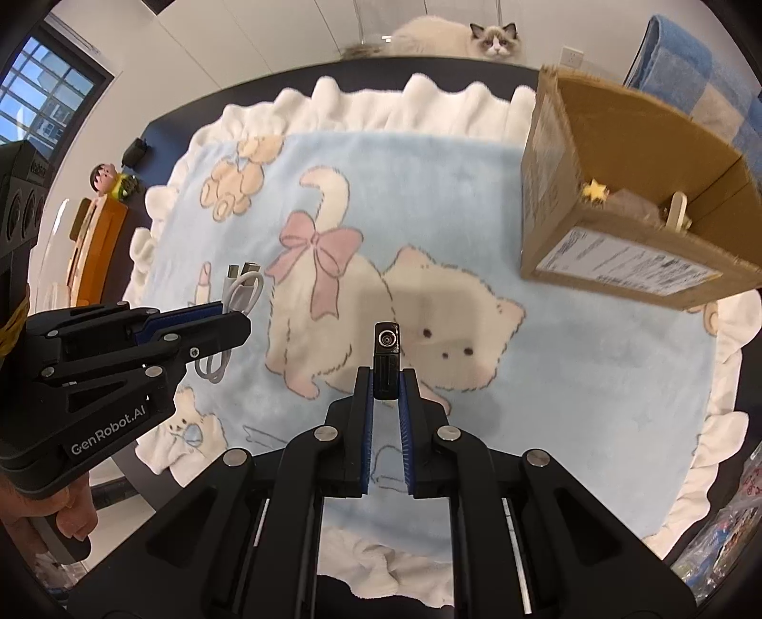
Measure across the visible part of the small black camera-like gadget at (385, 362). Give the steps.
Actual size ≈ 3.4 cm
Endpoints: (385, 401), (387, 322)
Size in the image = √((387 - 385)² + (401 - 322)²) = 79 px
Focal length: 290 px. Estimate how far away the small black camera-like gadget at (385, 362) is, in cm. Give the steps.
Distance from the camera = focal length × actual size / size in the image = 290 × 3.4 / 79 = 12.5 cm
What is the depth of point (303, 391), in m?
0.248
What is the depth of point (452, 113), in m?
0.264
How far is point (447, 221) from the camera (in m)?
0.246
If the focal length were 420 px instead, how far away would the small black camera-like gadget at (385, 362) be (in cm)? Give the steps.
Distance from the camera = focal length × actual size / size in the image = 420 × 3.4 / 79 = 18.1 cm
